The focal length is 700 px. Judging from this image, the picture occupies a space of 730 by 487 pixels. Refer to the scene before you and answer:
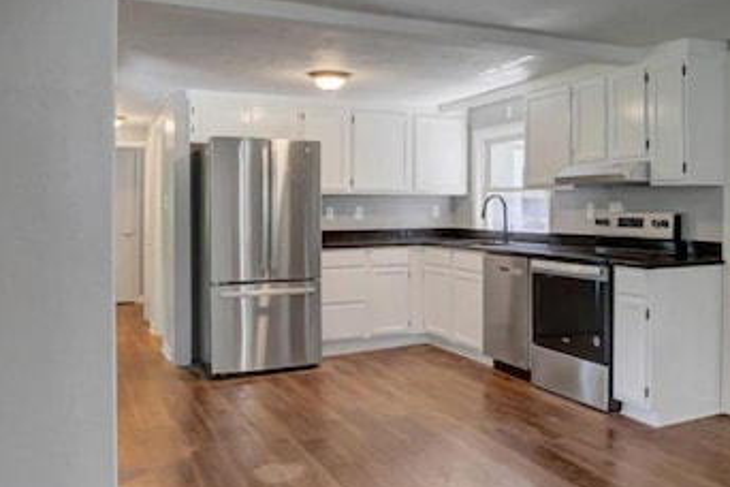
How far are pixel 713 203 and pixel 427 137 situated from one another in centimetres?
299

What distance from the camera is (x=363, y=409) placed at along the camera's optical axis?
4349 millimetres

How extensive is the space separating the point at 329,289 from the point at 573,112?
2431 millimetres

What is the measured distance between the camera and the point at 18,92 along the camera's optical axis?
2108mm

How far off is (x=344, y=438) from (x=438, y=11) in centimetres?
226

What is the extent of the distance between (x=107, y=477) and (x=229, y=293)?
3.07 metres

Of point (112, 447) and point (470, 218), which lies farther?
point (470, 218)

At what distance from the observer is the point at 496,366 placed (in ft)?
16.9

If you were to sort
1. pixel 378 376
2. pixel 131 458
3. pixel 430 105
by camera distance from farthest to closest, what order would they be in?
1. pixel 430 105
2. pixel 378 376
3. pixel 131 458

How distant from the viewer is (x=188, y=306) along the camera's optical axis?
581 centimetres

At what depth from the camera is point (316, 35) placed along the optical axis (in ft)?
12.4

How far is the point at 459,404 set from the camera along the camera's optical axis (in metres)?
4.36

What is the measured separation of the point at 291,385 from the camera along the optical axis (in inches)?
198

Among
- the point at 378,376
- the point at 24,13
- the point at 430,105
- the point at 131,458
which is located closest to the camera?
the point at 24,13

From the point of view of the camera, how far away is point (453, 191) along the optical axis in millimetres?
6545

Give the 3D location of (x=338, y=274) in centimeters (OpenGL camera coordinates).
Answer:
(-19, -25, -587)

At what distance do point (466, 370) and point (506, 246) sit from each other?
986 millimetres

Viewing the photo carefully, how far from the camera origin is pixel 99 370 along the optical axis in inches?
87.0

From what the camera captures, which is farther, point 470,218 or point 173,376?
point 470,218

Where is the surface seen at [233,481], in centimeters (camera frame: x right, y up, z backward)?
(-57, -107, -332)

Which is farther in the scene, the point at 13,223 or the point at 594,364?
the point at 594,364

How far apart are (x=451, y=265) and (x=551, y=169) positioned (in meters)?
1.25

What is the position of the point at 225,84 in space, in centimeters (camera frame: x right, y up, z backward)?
(-103, 121, -549)
